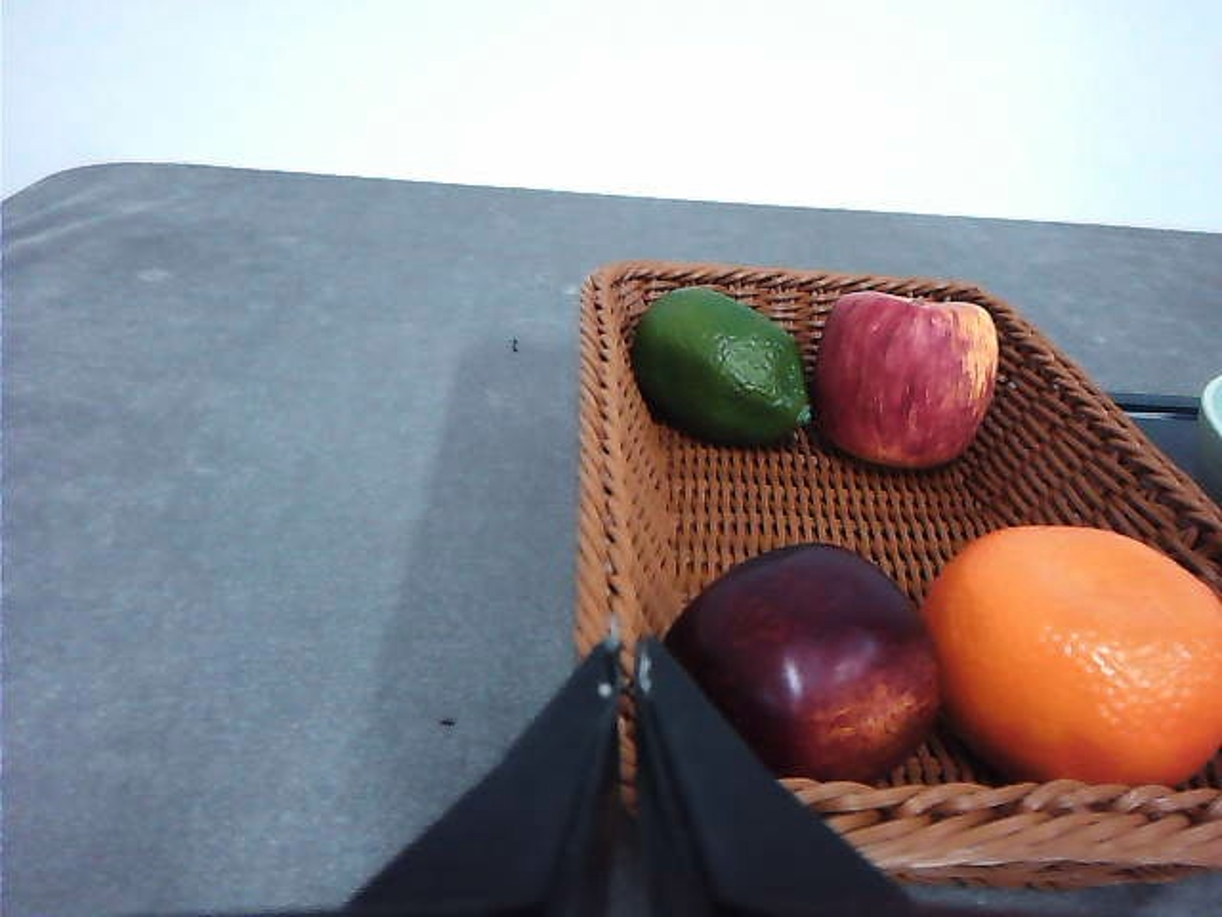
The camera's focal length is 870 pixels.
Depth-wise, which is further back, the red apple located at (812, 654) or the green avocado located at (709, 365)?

the green avocado

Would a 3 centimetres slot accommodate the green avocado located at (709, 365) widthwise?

no

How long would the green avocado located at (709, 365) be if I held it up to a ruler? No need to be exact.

8 centimetres

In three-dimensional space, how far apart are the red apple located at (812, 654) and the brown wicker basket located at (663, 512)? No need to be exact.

13 centimetres

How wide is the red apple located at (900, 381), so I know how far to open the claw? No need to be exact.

7 centimetres

